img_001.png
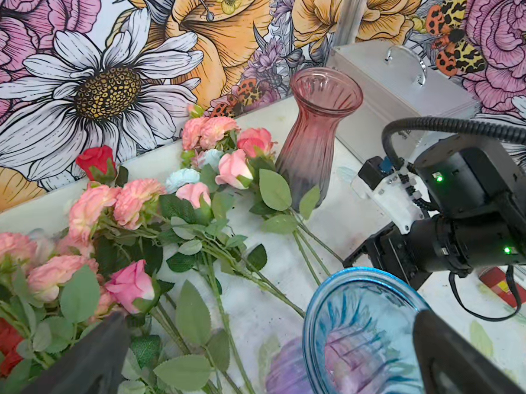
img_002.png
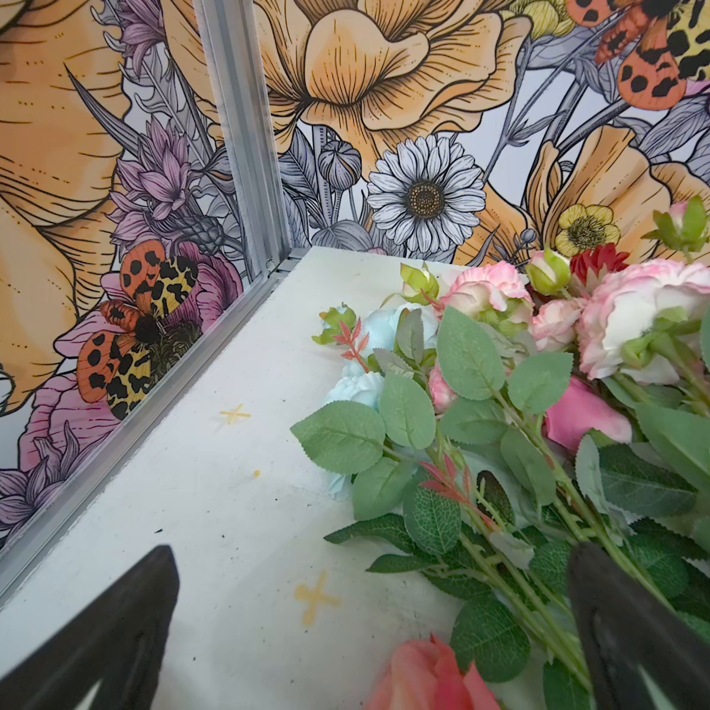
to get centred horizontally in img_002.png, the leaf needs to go left.
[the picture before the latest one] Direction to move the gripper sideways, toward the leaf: left.
